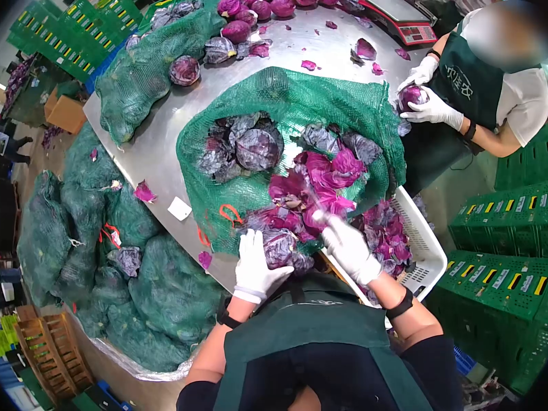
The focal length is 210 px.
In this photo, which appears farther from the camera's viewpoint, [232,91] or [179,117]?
[179,117]

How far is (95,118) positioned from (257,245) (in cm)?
97.9

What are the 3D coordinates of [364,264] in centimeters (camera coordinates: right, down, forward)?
(16.7, 10.8, 35.1)

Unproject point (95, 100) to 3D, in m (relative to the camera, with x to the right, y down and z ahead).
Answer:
(-0.912, -0.540, 0.681)

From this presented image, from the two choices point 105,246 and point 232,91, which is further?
point 105,246

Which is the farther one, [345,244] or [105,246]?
[105,246]

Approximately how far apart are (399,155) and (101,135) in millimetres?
1100

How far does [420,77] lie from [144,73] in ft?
2.915

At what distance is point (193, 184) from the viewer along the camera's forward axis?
1.553 feet

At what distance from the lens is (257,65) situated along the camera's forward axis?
617mm

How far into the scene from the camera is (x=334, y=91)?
0.491 metres

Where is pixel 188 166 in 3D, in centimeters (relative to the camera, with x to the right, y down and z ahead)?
(-19.2, -8.8, 44.4)

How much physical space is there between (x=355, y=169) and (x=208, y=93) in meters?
0.538

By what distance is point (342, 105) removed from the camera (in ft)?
1.559

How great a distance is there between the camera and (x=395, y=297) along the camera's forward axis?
1.035 ft

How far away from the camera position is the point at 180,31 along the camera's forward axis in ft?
1.586

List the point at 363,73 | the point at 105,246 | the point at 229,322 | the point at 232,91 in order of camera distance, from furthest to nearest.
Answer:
the point at 105,246
the point at 363,73
the point at 232,91
the point at 229,322

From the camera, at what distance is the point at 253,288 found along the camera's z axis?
0.395 meters

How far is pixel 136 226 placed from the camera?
0.774 m

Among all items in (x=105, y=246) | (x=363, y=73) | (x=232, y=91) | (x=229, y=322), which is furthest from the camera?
(x=105, y=246)

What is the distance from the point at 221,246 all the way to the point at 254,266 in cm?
11.8

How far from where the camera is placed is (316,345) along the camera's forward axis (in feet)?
0.691

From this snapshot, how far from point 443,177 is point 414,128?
1.039 m
